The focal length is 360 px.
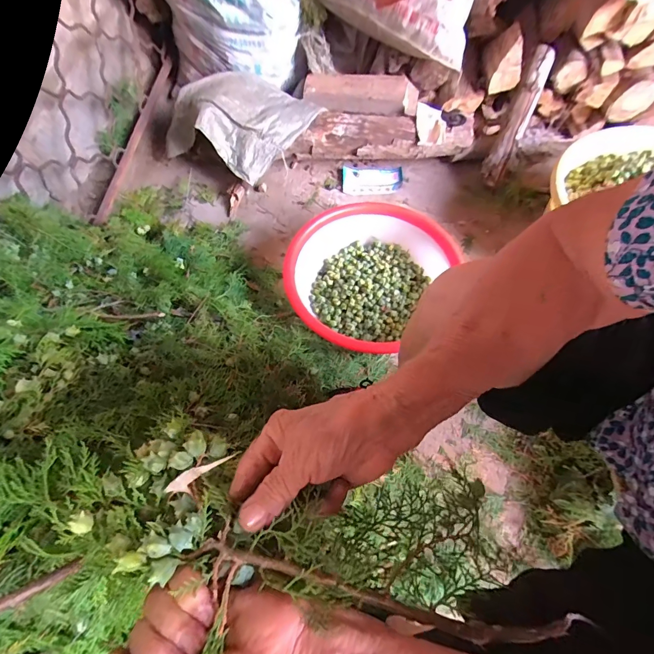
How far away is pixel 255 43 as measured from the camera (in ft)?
2.803

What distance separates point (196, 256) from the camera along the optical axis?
2.710 feet

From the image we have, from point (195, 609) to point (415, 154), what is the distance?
988 mm

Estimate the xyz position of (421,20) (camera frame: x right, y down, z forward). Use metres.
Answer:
(0.207, -0.669, 0.785)

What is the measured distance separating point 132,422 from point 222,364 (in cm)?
16.0

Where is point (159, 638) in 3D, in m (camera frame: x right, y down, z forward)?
(-0.089, 0.166, 0.192)

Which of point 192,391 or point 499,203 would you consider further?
point 499,203

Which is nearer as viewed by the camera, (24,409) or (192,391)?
(24,409)

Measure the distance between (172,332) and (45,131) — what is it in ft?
1.988

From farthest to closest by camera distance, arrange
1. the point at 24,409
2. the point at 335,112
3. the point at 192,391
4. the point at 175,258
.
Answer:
the point at 335,112 → the point at 175,258 → the point at 192,391 → the point at 24,409

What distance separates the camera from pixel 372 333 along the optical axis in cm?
77.1

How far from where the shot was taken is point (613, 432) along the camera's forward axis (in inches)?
13.24

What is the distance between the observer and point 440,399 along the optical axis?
241mm

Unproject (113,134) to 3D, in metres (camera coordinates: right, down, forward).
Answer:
(-0.572, -0.514, 0.962)

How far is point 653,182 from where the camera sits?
216 mm

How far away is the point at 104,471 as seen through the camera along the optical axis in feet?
0.854

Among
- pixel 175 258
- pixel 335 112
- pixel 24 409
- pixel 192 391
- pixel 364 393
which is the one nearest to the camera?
pixel 364 393

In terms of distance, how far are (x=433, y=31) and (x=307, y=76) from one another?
319mm

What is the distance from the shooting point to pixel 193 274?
80.0 cm

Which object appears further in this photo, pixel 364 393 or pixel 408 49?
pixel 408 49

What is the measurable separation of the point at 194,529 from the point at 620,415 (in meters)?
0.375

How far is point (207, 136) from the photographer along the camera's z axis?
83.3cm

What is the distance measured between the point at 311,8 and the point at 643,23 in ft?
2.389
